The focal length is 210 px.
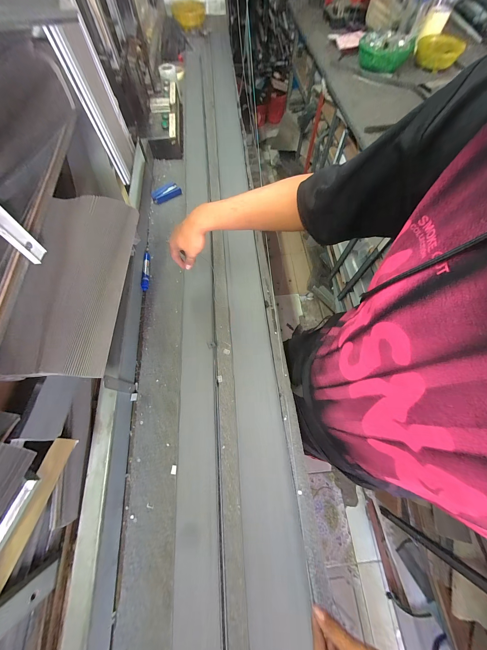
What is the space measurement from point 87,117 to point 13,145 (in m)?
0.305

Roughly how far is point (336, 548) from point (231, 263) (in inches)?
60.38

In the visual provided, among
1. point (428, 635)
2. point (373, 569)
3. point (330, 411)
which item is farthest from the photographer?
point (373, 569)

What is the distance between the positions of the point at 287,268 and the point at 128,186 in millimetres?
1187

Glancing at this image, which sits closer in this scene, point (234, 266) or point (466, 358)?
point (466, 358)

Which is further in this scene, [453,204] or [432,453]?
[432,453]

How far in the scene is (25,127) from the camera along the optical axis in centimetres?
40.2

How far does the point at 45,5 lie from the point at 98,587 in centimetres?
98.9

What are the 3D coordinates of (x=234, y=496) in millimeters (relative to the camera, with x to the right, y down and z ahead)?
(-19, 365, 454)

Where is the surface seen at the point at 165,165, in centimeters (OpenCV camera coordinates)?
(-33.0, -67.8, 90.7)

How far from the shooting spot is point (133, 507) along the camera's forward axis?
17.73 inches

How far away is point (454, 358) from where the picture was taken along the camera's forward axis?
0.172 m

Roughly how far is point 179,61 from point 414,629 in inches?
125.04

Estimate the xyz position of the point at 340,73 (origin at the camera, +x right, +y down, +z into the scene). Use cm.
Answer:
(44.7, -115.6, 98.2)

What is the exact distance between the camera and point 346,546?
1131 millimetres

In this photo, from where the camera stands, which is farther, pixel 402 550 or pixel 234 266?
pixel 402 550

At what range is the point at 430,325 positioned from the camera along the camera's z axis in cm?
18.4

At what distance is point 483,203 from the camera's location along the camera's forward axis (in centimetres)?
15.5

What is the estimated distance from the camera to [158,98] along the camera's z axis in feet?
3.010

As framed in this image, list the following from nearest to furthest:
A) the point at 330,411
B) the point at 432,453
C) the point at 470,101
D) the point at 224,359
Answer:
the point at 470,101 < the point at 432,453 < the point at 330,411 < the point at 224,359

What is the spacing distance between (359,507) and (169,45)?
9.621 ft

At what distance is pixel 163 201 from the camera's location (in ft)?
2.680

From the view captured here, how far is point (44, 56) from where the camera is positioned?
451 millimetres
